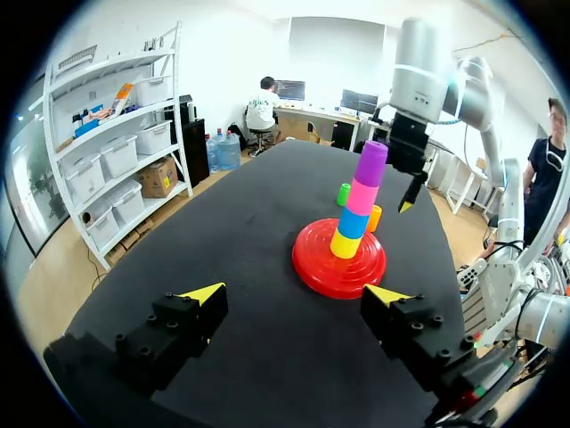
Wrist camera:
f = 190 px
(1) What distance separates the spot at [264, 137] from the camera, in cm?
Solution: 271.4 centimeters
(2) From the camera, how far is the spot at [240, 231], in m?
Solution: 0.365 meters
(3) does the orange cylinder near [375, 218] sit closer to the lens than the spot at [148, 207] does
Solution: Yes
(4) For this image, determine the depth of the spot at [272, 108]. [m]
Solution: 2.191 meters
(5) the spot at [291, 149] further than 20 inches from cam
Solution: Yes
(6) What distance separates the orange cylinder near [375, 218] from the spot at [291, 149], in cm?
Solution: 54.4 centimeters
